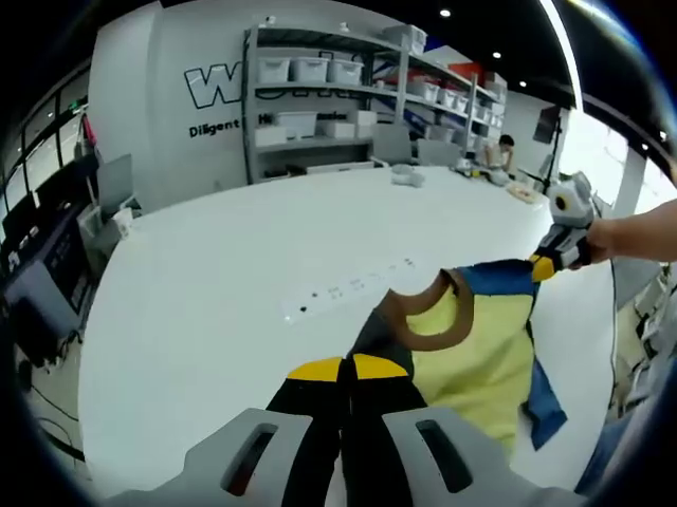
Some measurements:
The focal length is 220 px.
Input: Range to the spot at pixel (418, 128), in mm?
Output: 2926 millimeters
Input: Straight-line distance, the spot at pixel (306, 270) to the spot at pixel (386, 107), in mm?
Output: 2912 millimeters
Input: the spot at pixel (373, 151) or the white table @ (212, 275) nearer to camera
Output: the white table @ (212, 275)
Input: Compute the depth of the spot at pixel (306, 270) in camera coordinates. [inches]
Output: 15.7 inches
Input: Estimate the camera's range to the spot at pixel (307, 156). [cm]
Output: 229.1 centimeters
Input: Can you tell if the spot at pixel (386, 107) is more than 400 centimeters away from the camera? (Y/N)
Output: N
